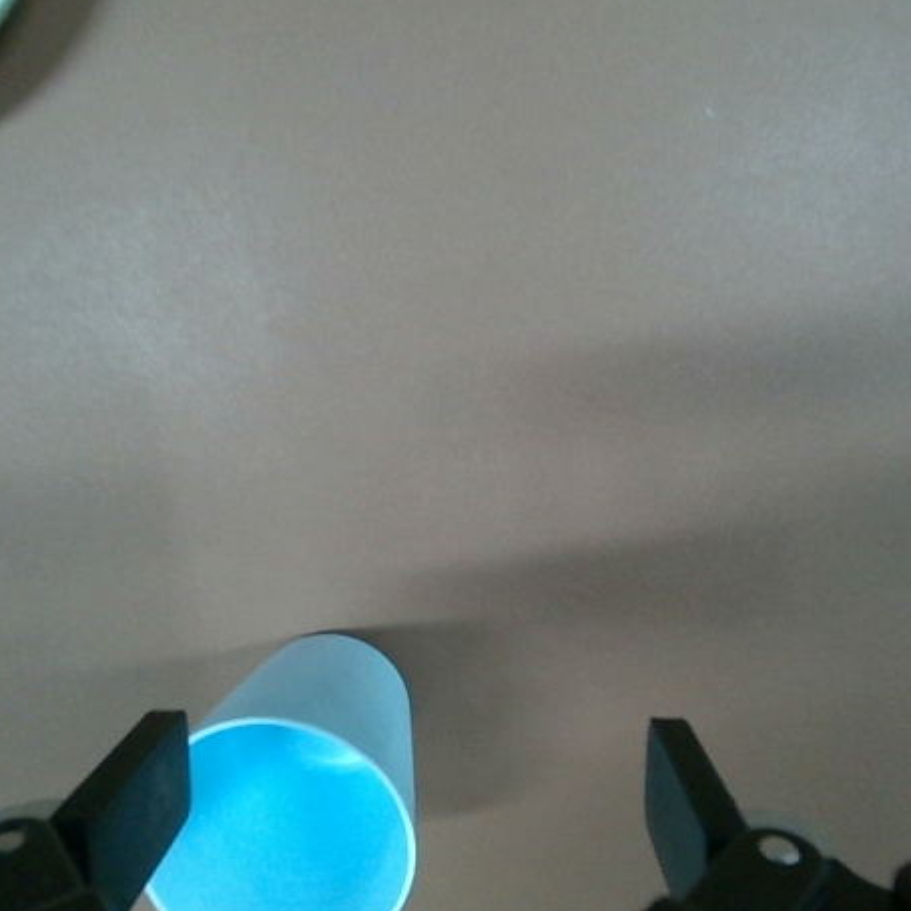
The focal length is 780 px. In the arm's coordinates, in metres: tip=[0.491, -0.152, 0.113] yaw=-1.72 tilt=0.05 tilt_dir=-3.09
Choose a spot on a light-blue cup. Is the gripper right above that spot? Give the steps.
Light-blue cup: pixel (293, 847)
Going straight down, the gripper lands at: (436, 593)
Offset right in the image ≈ -0.048 m
Offset up in the image ≈ -0.076 m
Image right, in the arm's axes = (cos(yaw), sin(yaw)) = (cos(-1.72), sin(-1.72)) = (-0.149, -0.989)
Image up, in the arm's axes = (-sin(yaw), cos(yaw)) = (0.989, -0.149)
Move = offset right * image right + offset up * image up = -0.048 * (-0.149, -0.989) + (-0.076) * (0.989, -0.149) = (-0.068, 0.059) m
New position = tip + move = (0.491, -0.152) + (-0.068, 0.059) = (0.423, -0.093) m
Distance to move = sqrt((-0.068)^2 + 0.059^2) = 0.090 m
Lined up (within 0.02 m)? 0.090 >= 0.02, so no
